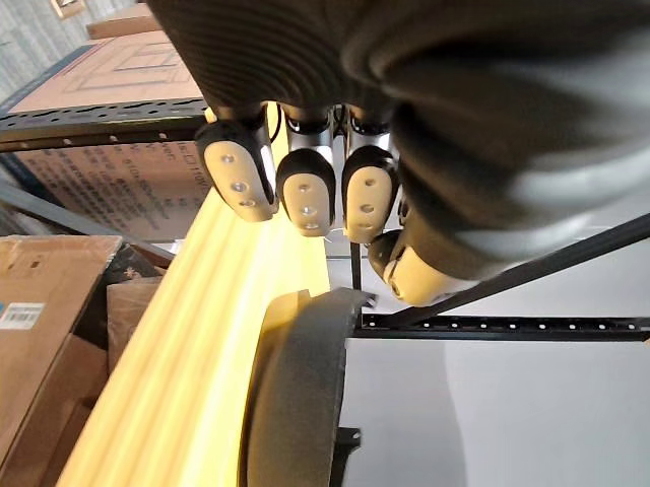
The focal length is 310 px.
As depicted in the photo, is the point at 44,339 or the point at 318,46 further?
the point at 44,339

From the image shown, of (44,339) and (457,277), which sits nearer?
(457,277)

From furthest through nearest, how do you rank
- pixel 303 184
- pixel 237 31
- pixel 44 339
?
1. pixel 44 339
2. pixel 303 184
3. pixel 237 31

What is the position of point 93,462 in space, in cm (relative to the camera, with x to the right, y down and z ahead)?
(-9.9, 8.4, 12.2)

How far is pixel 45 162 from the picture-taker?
0.538 m

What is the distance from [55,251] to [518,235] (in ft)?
1.490

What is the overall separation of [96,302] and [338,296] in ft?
0.881

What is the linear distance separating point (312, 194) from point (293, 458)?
0.110 metres

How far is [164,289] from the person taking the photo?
17.6 cm

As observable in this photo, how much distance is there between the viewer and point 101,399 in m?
0.140

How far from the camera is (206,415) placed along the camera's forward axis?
13.0 cm

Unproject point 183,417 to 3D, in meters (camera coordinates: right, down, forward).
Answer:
(-0.065, 0.069, 0.129)

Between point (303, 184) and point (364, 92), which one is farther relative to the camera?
point (303, 184)

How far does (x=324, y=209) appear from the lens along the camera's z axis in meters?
0.109

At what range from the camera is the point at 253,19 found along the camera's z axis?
0.056 m

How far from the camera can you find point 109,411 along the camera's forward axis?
0.442 ft

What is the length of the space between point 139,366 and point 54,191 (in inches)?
25.78

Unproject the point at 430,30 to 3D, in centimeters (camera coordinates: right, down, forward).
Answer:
(1.5, -3.6, 4.9)

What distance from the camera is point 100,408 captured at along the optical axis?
0.449ft

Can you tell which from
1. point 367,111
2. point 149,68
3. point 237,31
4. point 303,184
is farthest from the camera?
point 149,68

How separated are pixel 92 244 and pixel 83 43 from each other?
751 mm

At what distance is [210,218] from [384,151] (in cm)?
15.4

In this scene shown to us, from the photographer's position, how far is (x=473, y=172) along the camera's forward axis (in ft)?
0.200
